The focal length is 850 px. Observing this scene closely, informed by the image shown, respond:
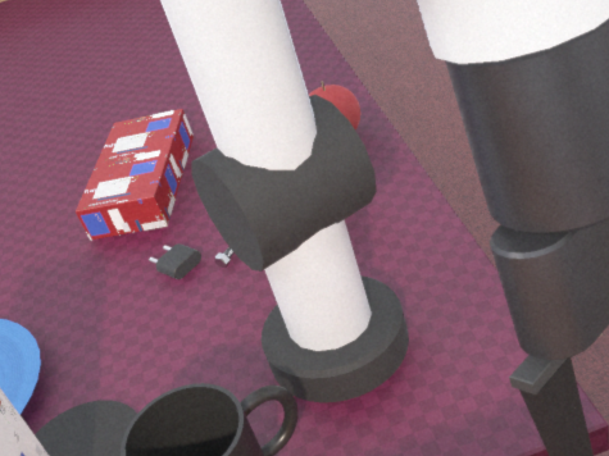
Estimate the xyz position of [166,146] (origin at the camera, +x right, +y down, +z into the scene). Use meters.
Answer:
(-0.149, -0.088, 0.923)

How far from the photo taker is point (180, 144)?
954 millimetres

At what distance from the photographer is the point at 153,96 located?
1.124 meters

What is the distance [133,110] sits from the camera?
110.5 centimetres

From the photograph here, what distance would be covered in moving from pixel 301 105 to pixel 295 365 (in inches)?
7.83

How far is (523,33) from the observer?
0.254m

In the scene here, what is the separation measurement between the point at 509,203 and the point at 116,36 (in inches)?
44.62

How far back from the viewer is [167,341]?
0.729 meters

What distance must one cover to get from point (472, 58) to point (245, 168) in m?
0.276

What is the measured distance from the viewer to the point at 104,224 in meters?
0.874

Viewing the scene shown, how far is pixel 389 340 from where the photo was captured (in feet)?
2.019

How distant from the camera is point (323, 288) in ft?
1.925

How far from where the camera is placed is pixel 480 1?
0.252 meters

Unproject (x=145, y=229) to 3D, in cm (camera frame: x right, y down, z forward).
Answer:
(-16.3, 0.2, 87.5)

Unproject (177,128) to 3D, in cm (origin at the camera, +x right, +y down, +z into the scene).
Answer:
(-14.1, -11.1, 95.5)
